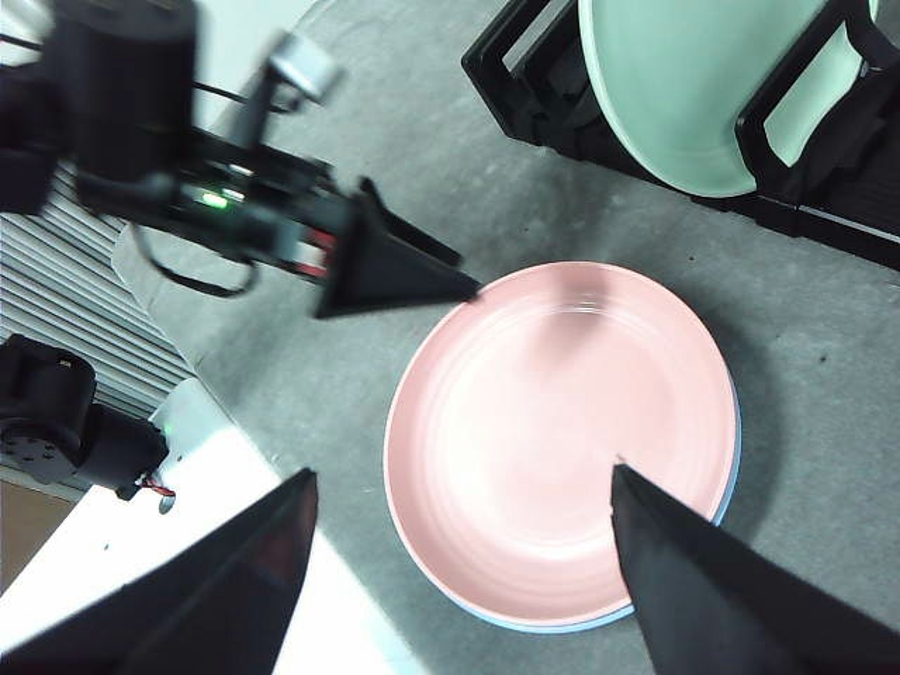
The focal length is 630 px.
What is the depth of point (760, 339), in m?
0.338
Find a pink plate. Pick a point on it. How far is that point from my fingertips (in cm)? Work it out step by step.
Where the fingertips would meet: at (466, 488), depth ≈ 12.3 cm
Pink plate: at (577, 369), depth ≈ 37.9 cm
Forward = object depth − fingertip depth = 37.9 − 12.3 = 25.6 cm
Right of the fingertips ≈ 6.8 cm
Down from the fingertips ≈ -1.0 cm
Straight-line distance = √(forward² + right² + down²) = √(25.6² + 6.8² + (-1.0)²) = 26.5 cm
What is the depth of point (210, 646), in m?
0.081
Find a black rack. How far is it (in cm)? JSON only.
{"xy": [836, 197], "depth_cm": 34.2}
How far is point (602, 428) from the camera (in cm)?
35.4
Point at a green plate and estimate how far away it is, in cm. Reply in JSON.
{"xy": [677, 66], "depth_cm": 32.9}
